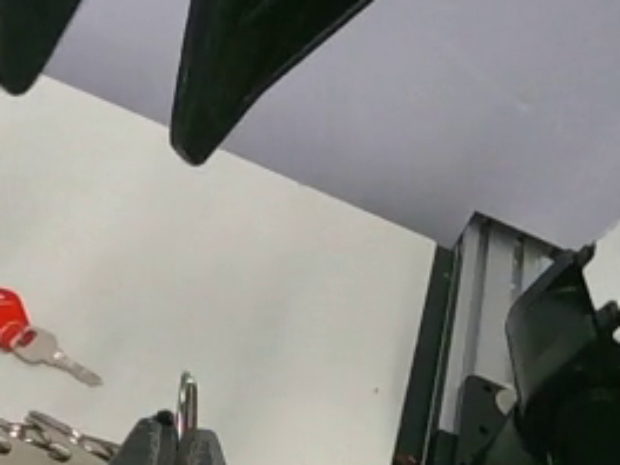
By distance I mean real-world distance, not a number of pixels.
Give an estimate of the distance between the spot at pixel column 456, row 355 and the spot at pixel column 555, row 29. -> approximately 244 millimetres
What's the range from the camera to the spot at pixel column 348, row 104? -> approximately 744 millimetres
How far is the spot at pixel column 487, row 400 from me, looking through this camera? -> approximately 575 millimetres
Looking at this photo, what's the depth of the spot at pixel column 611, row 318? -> approximately 409 millimetres
